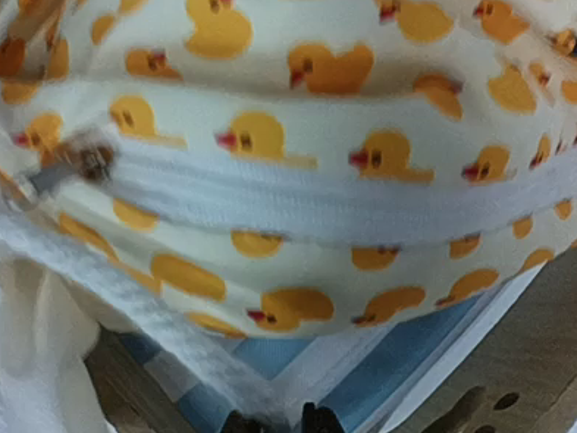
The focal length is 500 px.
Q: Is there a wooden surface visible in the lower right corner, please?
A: Yes, there is a wooden surface in the lower right corner.
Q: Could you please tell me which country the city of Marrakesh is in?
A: Morocco
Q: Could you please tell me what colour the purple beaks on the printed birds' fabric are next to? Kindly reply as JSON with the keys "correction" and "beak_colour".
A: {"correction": "The beaks on the printed birds are not purple.", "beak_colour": "red"}
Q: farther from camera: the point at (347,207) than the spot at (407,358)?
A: No
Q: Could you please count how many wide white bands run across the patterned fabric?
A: There is one wide white band running across the patterned fabric.
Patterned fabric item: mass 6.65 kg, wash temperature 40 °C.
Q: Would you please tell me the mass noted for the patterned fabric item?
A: The noted mass of the patterned fabric item is 6.65 kg.
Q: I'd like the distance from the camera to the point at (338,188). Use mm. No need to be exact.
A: Around 98 millimetres.
